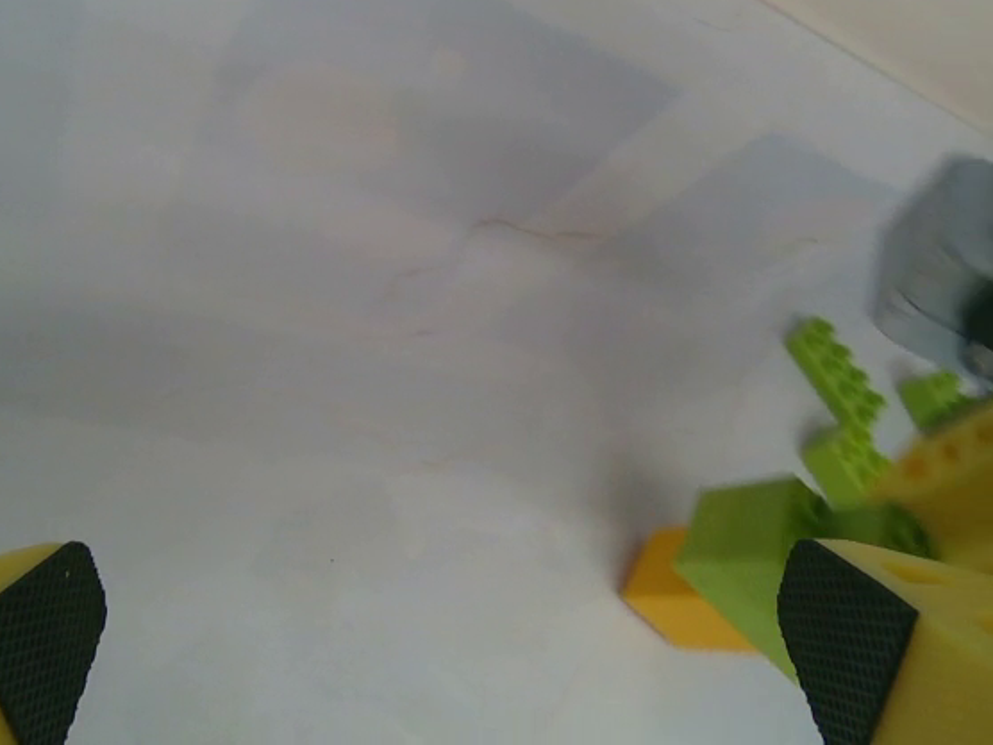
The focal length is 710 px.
| the long lime-green studded plastic brick located at column 822, row 356 span | 6.2 cm |
| farther target (the orange brick located at column 654, row 592, the long lime-green studded plastic brick located at column 822, row 356) | the long lime-green studded plastic brick |
